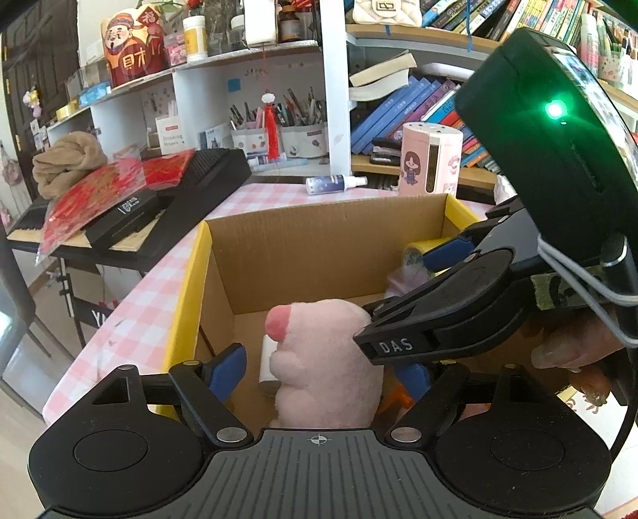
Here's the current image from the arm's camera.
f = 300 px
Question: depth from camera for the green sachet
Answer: I don't see a green sachet.

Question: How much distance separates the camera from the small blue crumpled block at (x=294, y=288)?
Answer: This photo doesn't show any small blue crumpled block.

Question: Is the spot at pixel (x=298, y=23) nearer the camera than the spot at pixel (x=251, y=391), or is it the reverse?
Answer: the spot at pixel (x=251, y=391)

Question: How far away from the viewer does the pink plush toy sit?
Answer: 6.3 inches

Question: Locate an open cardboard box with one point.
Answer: (x=319, y=236)

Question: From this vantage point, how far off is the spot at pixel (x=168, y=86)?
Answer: 30.6 inches

